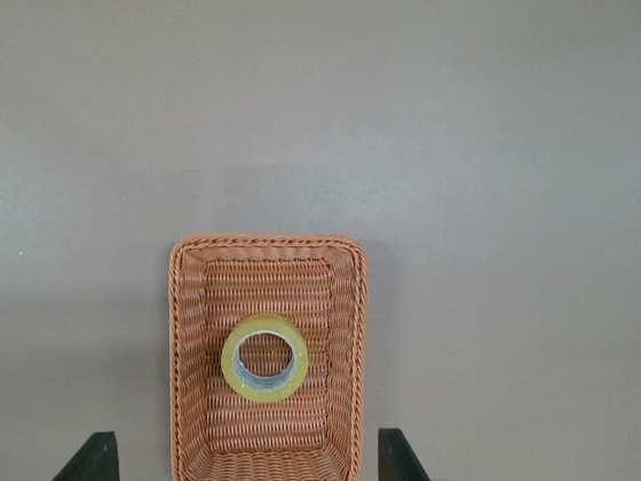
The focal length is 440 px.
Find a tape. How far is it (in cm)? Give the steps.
Position in the image: (253, 386)
Edges: (221, 357), (308, 357)
Span in pixels = 308 − 221 = 87 px
Physical span ≈ 11.1 cm
Distance from the camera = focal length × physical span ÷ span in pixels = 440 × 11.1 ÷ 87 = 56.1 cm
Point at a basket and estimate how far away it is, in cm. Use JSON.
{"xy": [237, 447], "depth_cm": 62.7}
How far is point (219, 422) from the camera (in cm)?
62.4
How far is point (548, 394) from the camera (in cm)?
62.2
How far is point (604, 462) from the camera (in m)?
0.630
